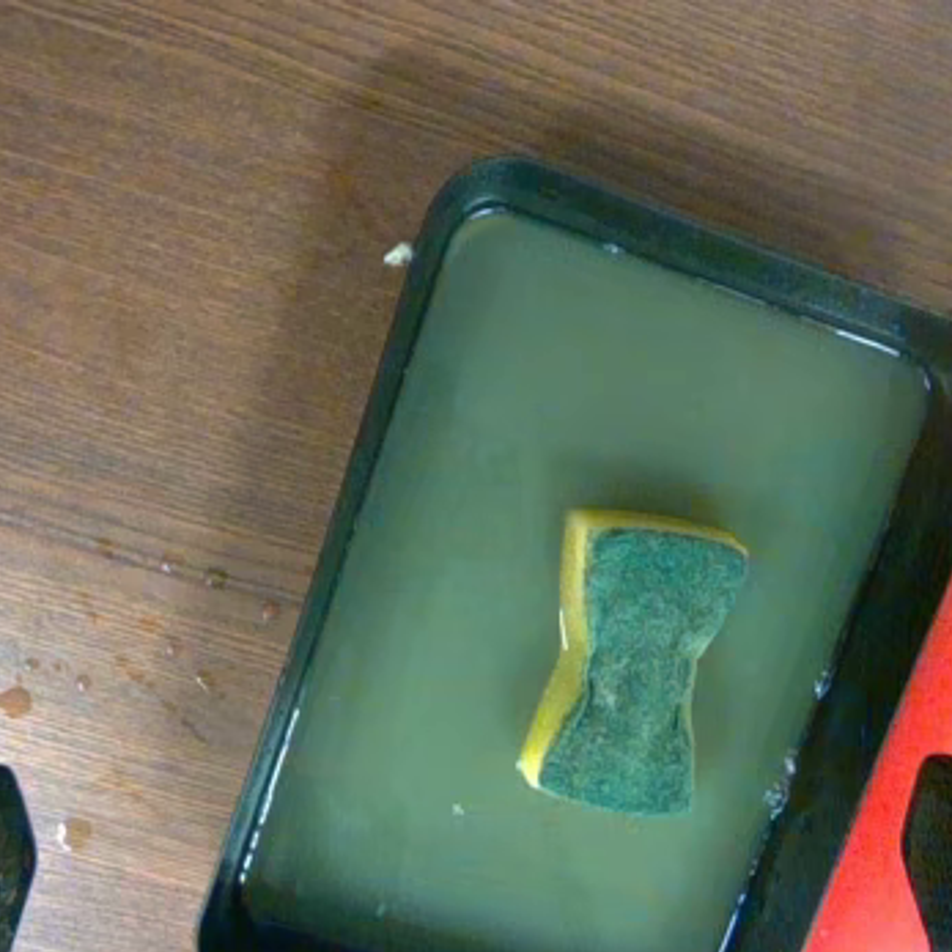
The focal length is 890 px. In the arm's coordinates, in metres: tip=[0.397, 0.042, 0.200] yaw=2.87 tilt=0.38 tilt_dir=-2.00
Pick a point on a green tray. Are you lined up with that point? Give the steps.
Green tray: at (390, 522)
Going straight down, the gripper lands at: (436, 545)
Error right in the image ≈ -0.016 m
Error up in the image ≈ 0.008 m
Image right, in the arm's axes = (cos(yaw), sin(yaw)) = (cos(2.87), sin(2.87)) = (-0.963, 0.268)
Image up, in the arm's axes = (-sin(yaw), cos(yaw)) = (-0.268, -0.963)
Move = error right · image right + error up · image up = -0.016 · (-0.963, 0.268) + 0.008 · (-0.268, -0.963) = (0.013, -0.012) m
Goal = tip + move = (0.397, 0.042) + (0.013, -0.012) = (0.410, 0.030) m
Distance to move = √(0.013² + (-0.012)²) = 0.018 m
Lined up (within 0.02 m)? 0.018 < 0.02, so yes
